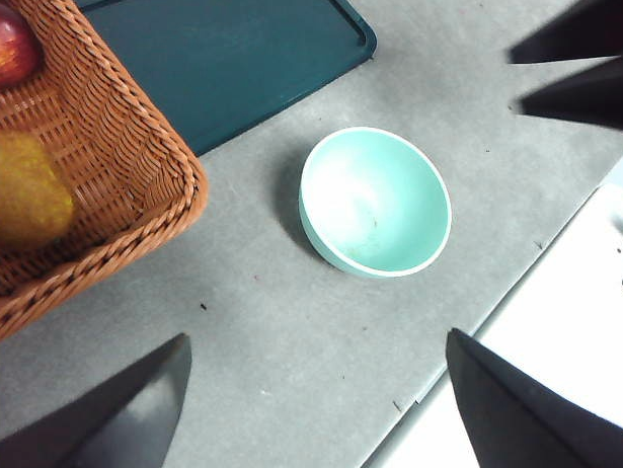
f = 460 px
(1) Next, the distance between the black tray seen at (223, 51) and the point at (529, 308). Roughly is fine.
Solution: 35 centimeters
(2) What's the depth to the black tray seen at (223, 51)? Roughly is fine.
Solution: 40 centimeters
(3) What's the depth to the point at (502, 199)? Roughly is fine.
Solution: 45 centimeters
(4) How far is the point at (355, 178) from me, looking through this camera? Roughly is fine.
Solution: 40 centimeters
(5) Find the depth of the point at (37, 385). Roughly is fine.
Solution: 28 centimeters
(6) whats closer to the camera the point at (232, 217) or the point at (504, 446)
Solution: the point at (504, 446)
